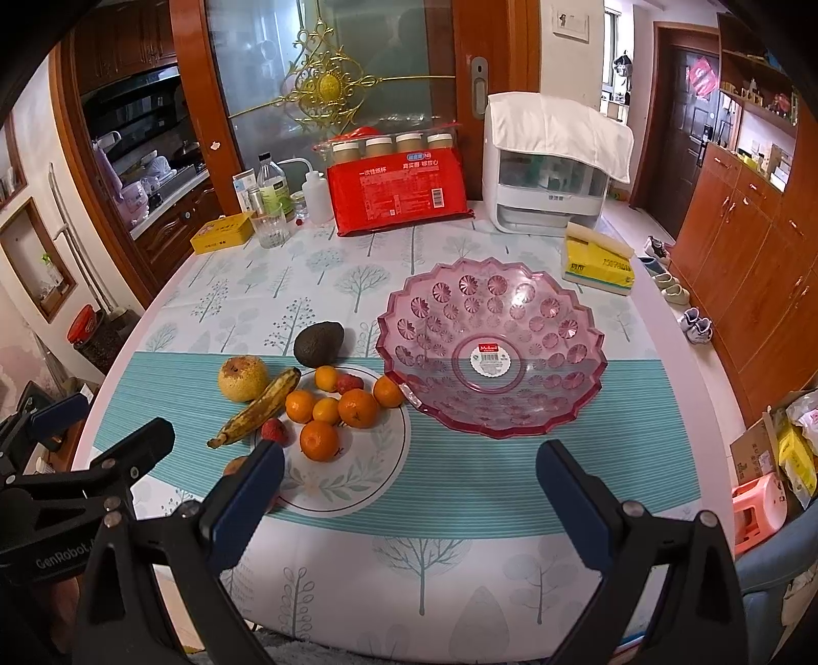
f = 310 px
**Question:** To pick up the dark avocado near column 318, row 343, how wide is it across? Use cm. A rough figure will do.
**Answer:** About 7cm.

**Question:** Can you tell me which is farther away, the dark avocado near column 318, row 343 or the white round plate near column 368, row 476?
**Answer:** The dark avocado.

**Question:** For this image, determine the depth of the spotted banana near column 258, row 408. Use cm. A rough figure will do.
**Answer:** About 35cm.

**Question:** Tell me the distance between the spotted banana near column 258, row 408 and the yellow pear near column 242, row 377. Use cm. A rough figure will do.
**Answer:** About 4cm.

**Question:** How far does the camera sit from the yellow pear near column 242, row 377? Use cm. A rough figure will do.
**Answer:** About 35cm.

